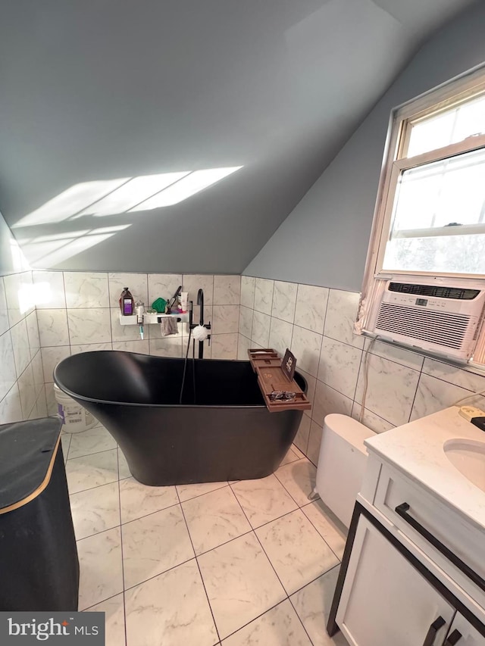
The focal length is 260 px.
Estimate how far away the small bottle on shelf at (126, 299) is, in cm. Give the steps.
Edges: (124, 287), (128, 316)
True span ~ 25.9 cm
Span in the image = sqrt((128 - 124)**2 + (316 - 287)**2) = 29 px
Distance = focal length * true span / span in the image = 260 * 25.9 / 29 = 232.2 cm
